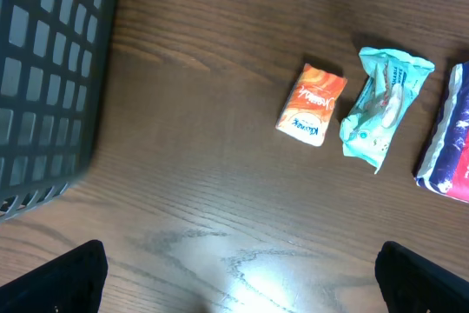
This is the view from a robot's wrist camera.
<question>Imagine looking back at the camera from the far side of the scene. Would the orange packet at pixel <304, 120> be on your right or left compared to the teal wrapper packet at pixel <399, 70>? Format: JSON</question>
<answer>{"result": "right"}</answer>
<question>If the teal wrapper packet at pixel <399, 70> were moved to the opposite side of the gripper, would it then be to the left of the gripper from the camera's view? Format: JSON</question>
<answer>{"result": "yes"}</answer>
<question>Going to the orange packet at pixel <304, 120> and then back again, does the gripper move leftward first, in the camera's view? Format: JSON</question>
<answer>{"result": "no"}</answer>
